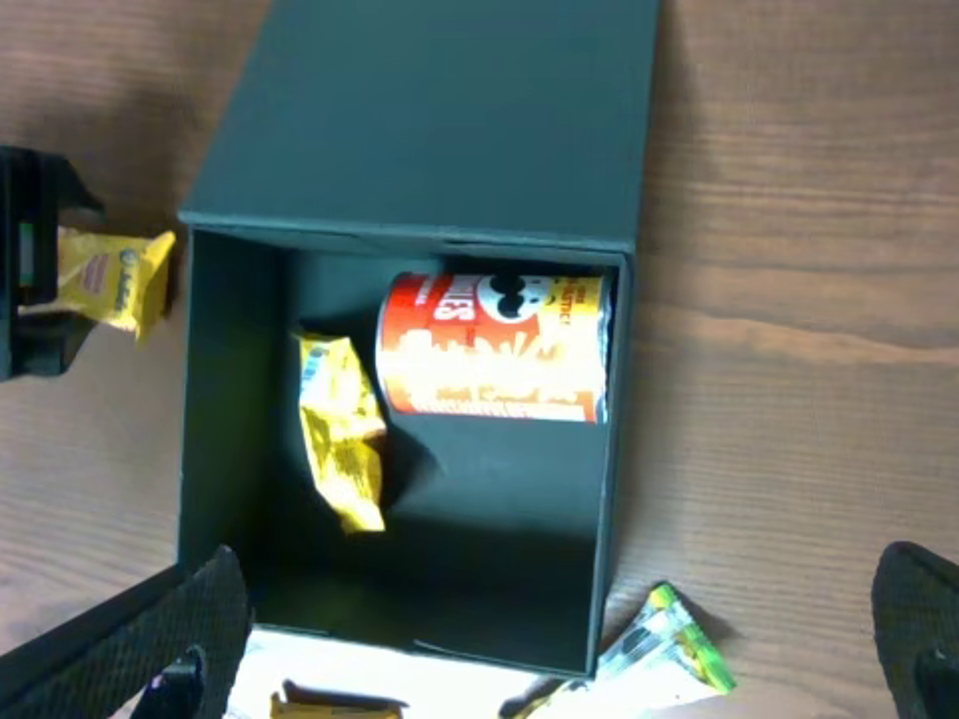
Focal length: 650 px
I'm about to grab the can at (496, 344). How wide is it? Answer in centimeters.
Approx. 6.4 centimetres.
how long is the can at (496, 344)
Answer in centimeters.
Approx. 9.8 centimetres.
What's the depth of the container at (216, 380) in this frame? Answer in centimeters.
Approx. 30.6 centimetres.
